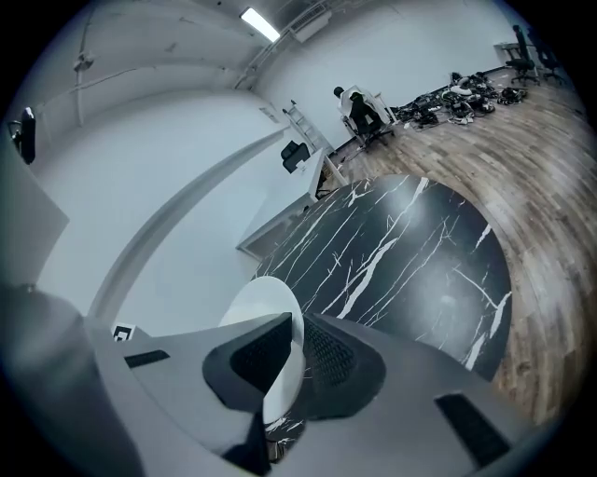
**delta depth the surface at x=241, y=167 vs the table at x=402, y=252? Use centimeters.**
147.7 cm.

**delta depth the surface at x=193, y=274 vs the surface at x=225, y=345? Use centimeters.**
92.5 cm.

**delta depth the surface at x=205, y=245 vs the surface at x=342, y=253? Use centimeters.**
79.0 cm.

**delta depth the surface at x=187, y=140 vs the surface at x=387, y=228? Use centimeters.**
82.6 cm.

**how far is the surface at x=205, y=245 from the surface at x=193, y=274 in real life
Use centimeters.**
27.9 cm.

